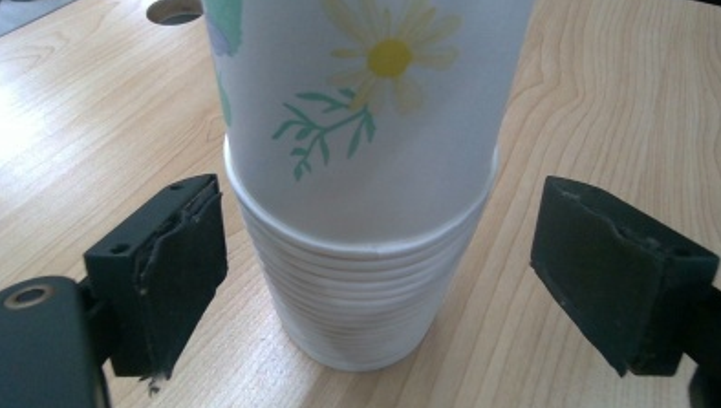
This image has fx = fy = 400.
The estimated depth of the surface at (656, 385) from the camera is 16cm.
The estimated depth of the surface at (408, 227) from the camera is 8cm.
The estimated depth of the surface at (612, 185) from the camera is 23cm.
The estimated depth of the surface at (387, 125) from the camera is 6cm.
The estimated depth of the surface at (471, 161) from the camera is 8cm.
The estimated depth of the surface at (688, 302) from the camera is 6cm.
